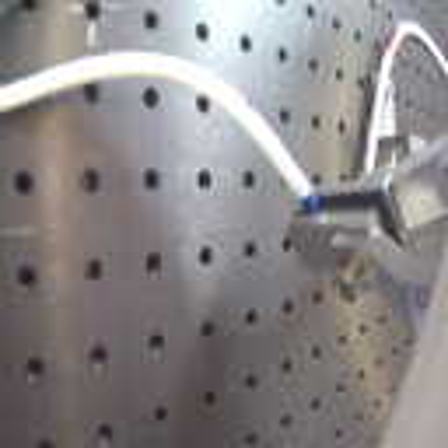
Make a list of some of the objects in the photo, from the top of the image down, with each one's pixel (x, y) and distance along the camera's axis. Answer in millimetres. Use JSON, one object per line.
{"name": "white cable", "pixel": [407, 29], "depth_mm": 260}
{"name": "white cable", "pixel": [15, 96], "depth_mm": 103}

